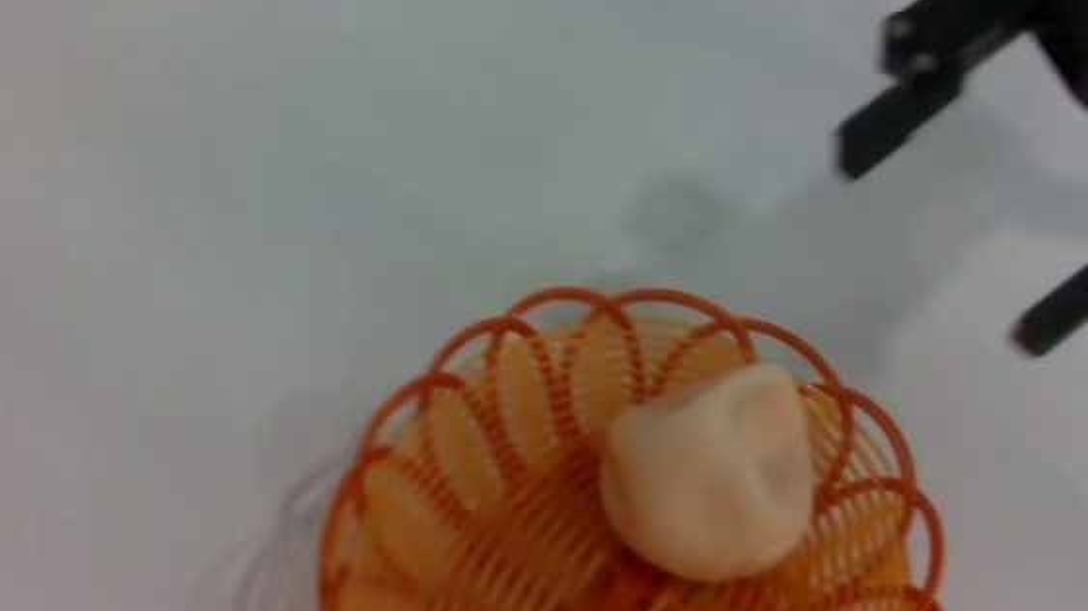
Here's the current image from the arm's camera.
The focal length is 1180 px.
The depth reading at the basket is 0.292 m.
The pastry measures 0.054 m across.
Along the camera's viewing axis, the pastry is 0.288 m out.
